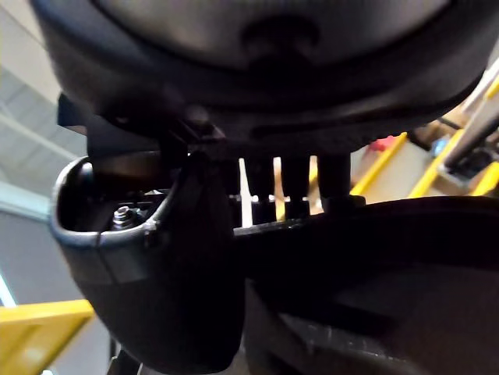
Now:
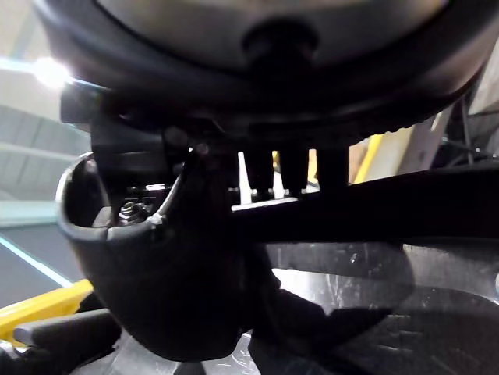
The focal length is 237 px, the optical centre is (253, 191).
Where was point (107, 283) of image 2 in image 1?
on the gripper
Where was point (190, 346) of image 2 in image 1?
on the gripper
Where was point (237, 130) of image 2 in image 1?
on the gripper
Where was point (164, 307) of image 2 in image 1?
on the gripper
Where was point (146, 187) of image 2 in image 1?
moved
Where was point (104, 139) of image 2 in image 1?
on the gripper
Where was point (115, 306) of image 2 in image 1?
on the gripper
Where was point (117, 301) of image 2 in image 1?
on the gripper
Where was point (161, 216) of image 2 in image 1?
moved
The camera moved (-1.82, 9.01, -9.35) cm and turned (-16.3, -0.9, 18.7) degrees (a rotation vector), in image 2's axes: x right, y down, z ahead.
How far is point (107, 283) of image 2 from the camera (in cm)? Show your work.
Match in image 1: it moves with the camera, so can't triangulate
Depth ≈ 6.9 cm
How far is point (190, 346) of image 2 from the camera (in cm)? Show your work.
Match in image 1: it moves with the camera, so can't triangulate
Depth ≈ 9.4 cm
